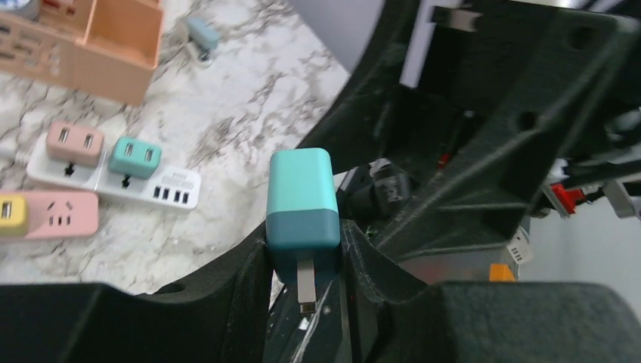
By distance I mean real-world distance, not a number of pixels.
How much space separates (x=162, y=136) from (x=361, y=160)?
314mm

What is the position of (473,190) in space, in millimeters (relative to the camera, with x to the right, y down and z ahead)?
(65, 2, 142)

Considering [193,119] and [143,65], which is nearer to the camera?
[143,65]

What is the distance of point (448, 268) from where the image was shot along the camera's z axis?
69.4 centimetres

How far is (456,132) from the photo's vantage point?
0.579 feet

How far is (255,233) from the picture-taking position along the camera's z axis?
122mm

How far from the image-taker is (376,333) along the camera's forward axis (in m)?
0.062

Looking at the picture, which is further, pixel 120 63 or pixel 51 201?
pixel 120 63

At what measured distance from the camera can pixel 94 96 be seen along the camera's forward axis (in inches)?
14.94

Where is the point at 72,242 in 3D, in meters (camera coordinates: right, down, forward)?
(-0.254, 0.057, 0.328)

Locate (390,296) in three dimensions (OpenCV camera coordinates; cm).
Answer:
(1.4, 2.3, 6.7)

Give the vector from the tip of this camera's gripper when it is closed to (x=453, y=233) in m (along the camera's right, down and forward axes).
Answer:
(0.068, 0.004, 0.004)

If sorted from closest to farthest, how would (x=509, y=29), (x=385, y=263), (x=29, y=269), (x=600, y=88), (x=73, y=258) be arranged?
(x=385, y=263) → (x=600, y=88) → (x=509, y=29) → (x=29, y=269) → (x=73, y=258)

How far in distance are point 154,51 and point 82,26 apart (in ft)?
0.355

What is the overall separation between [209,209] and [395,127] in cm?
30.0

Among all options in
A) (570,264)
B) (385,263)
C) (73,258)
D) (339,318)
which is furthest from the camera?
(570,264)

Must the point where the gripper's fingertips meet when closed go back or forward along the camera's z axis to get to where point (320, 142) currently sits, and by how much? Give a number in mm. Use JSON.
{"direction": "forward", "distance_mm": 29}

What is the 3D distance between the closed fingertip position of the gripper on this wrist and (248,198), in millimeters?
331

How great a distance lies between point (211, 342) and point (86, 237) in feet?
1.117

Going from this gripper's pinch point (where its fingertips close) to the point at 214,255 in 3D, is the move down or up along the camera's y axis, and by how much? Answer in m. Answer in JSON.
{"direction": "down", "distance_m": 0.069}

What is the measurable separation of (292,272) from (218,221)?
0.326 m

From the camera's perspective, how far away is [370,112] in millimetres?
189

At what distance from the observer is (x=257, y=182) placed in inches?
18.94

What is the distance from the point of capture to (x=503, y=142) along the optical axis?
0.414 ft

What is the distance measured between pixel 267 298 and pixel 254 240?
0.097 ft

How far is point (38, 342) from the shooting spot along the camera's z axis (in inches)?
1.19

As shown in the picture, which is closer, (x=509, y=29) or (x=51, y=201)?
(x=509, y=29)
